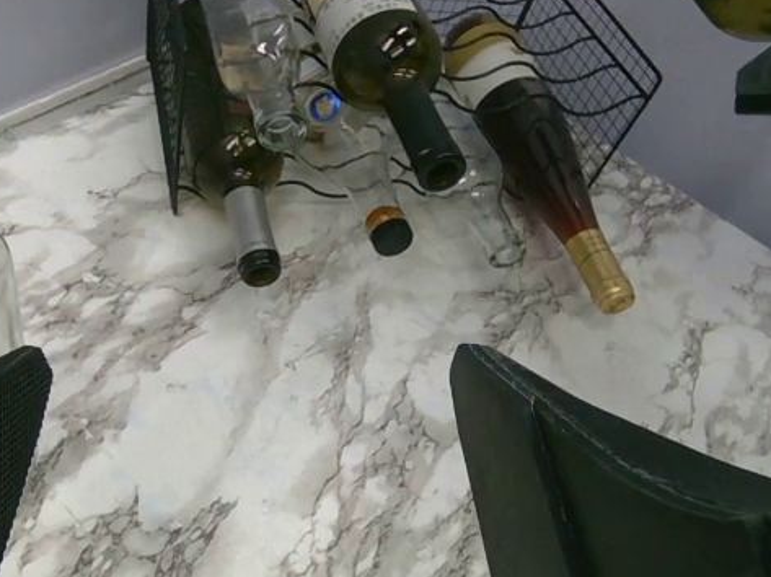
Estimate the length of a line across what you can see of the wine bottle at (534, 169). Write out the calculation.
True size ≈ 6.1 cm
Edges: (509, 184), (574, 146)
Size in pixels = √((574 − 509)² + (184 − 146)²) = 75 px
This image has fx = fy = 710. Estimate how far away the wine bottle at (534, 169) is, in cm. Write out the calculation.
Distance from the camera = focal length × true size / size in pixels = 710 × 6.1 / 75 = 57.7 cm
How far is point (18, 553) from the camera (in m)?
0.37
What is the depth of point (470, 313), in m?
0.54
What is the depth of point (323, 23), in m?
0.48
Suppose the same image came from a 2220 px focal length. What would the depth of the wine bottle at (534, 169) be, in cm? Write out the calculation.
Distance from the camera = focal length × true size / size in pixels = 2220 × 6.1 / 75 = 180.6 cm
